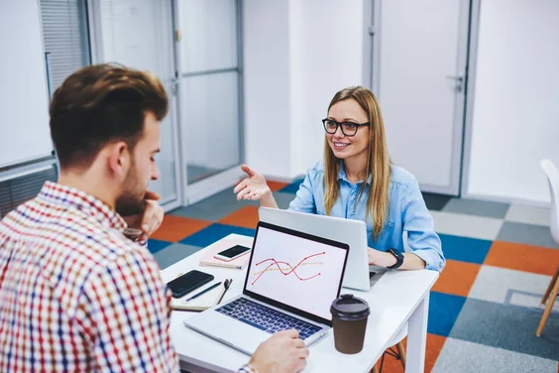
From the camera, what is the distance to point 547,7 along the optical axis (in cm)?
474

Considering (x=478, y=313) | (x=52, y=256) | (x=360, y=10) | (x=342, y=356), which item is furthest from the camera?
(x=360, y=10)

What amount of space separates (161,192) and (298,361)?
380 centimetres

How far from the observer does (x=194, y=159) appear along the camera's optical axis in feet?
17.7

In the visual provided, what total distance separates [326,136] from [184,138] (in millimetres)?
3084

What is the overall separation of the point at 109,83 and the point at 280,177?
4897 mm

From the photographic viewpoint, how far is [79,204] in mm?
1103

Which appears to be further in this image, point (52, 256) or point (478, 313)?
point (478, 313)

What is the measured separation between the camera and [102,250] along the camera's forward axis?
3.33ft

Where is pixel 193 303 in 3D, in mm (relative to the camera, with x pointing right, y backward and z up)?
(-255, -1753, -346)

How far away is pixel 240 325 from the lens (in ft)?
5.17

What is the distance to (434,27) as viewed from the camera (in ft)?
17.0

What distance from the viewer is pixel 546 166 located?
9.89 feet

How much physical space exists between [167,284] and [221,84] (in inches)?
157

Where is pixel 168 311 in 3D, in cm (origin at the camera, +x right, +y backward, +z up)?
(-21, -109, -23)

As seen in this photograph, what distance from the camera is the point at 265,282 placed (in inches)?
67.4

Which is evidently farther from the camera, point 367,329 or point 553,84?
point 553,84

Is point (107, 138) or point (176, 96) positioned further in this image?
point (176, 96)

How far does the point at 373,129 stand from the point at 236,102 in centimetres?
386

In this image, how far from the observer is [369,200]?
2178mm

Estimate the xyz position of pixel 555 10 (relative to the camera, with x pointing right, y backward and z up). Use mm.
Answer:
(2206, -4717, 1406)

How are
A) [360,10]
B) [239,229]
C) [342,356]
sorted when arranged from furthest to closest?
[360,10]
[239,229]
[342,356]

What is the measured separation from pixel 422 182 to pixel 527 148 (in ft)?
3.22
